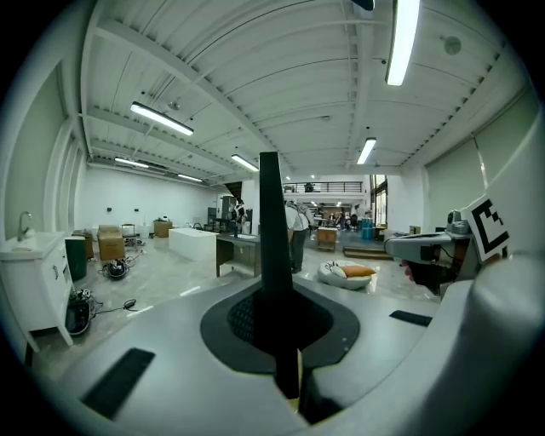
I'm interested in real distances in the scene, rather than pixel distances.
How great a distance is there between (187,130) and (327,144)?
122.73 inches

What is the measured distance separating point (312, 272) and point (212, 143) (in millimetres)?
3981

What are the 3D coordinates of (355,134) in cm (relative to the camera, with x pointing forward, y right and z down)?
(215.2, 170.0, -163.2)

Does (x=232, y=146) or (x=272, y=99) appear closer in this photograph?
(x=272, y=99)

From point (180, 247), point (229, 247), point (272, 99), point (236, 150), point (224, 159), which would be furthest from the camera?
point (224, 159)

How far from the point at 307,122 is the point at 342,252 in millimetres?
3921

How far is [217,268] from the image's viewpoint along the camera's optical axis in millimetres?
2048

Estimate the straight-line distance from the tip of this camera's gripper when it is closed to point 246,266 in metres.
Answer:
2.317

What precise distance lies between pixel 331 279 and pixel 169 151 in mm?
5324

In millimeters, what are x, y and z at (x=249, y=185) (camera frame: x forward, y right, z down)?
(5250, -970, -1193)

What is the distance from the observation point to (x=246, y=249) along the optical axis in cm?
233.3

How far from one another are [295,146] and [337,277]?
311.1cm

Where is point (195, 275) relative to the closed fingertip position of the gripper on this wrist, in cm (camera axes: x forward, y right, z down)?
(186.9, -140.3, 105.8)

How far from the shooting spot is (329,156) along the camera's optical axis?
11.549 ft

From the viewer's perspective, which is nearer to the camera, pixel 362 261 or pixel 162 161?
pixel 362 261

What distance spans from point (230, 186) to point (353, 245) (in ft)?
17.770

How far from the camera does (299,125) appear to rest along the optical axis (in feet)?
7.534

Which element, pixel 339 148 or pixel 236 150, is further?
pixel 236 150

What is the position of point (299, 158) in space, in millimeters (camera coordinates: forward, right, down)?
(3876, 829, -1752)

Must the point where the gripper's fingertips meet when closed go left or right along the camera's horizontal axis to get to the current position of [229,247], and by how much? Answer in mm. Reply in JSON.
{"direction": "left", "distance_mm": 838}

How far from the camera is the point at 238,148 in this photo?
3.348 m

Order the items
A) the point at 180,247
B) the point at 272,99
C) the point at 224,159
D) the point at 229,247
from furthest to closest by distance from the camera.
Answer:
the point at 224,159, the point at 180,247, the point at 229,247, the point at 272,99

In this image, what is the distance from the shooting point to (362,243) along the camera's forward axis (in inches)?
166.87

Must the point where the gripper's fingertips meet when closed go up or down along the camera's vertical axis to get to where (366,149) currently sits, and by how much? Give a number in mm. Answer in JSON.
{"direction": "up", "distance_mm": 1423}

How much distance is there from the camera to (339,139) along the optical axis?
101.55 inches

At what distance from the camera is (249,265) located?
2239mm

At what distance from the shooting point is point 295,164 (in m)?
4.397
